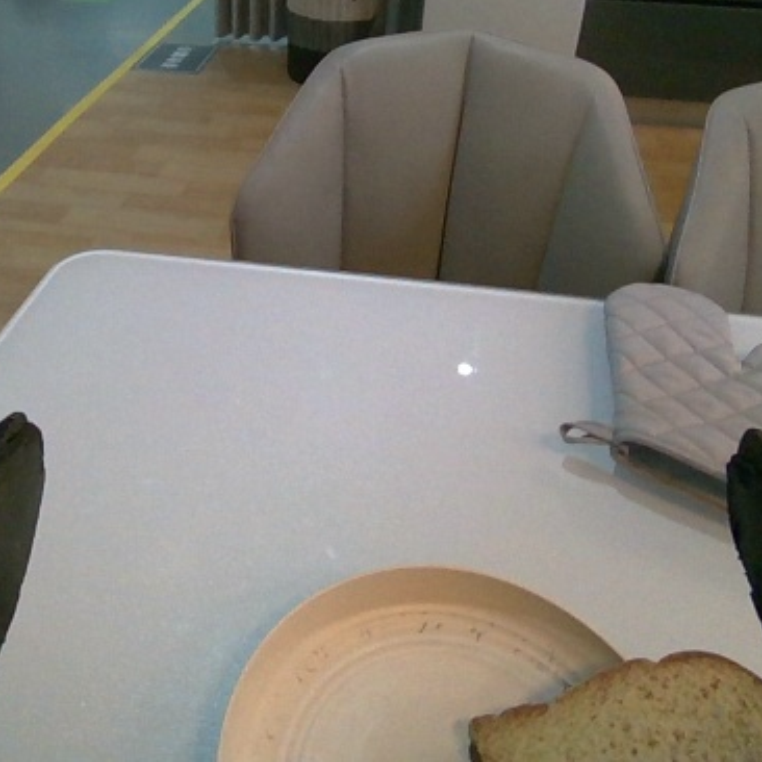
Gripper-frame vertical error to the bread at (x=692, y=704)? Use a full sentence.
The TCP, moving up or down in the gripper frame to center on the bread at (x=692, y=704), needs to go 11.7 in down.

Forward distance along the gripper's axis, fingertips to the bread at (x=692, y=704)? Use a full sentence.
To be level with the bread at (x=692, y=704), the gripper must still advance 6.1 in.

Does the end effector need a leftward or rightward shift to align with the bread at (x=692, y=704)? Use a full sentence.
To line up with the bread at (x=692, y=704), the gripper must shift right.

